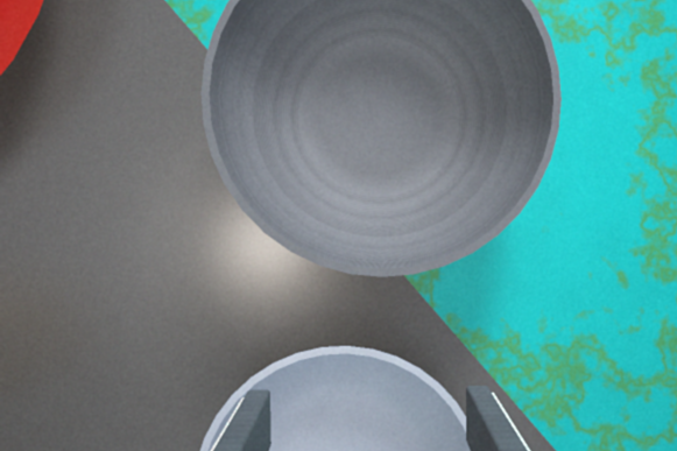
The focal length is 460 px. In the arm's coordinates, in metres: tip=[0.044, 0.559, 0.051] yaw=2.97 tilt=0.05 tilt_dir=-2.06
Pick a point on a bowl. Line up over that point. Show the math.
Bowl: pixel (355, 422)
Spot straight below the gripper: (365, 350)
Error right in the image ≈ -0.004 m
Error up in the image ≈ -0.039 m
Image right, in the arm's axes = (cos(yaw), sin(yaw)) = (cos(2.97), sin(2.97)) = (-0.985, 0.171)
Image up, in the arm's axes = (-sin(yaw), cos(yaw)) = (-0.171, -0.985)
Move = error right × image right + error up × image up = -0.004 × (-0.985, 0.171) + (-0.039) × (-0.171, -0.985) = (0.011, 0.038) m
New position = tip + move = (0.044, 0.559) + (0.011, 0.038) = (0.055, 0.597) m
Length of the move = √(0.011² + 0.038²) = 0.040 m
Already lined up (within 0.02 m)? 0.040 ≥ 0.02, so no
